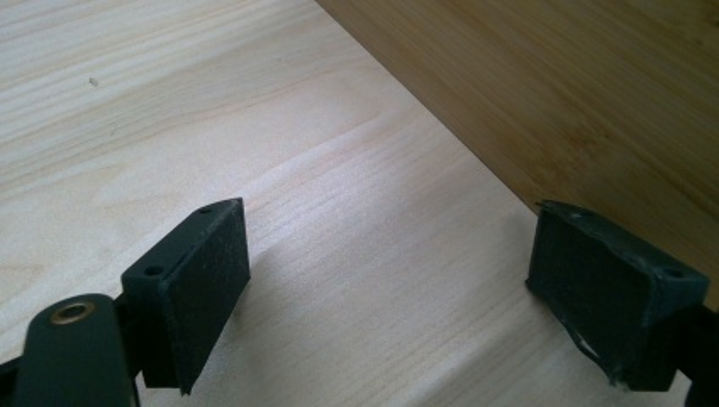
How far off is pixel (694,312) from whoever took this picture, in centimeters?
6.8cm

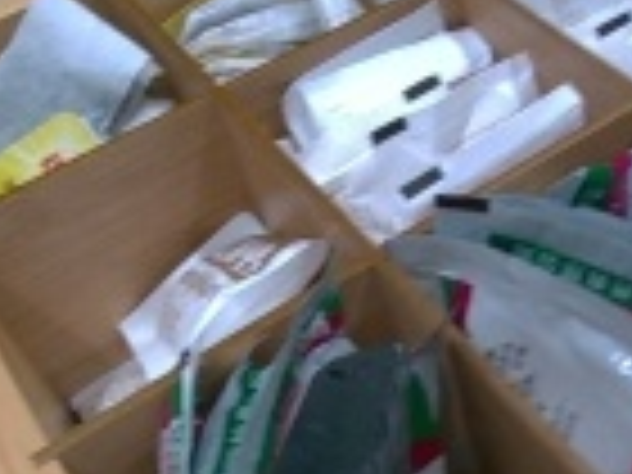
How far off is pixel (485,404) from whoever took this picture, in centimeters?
17.1cm

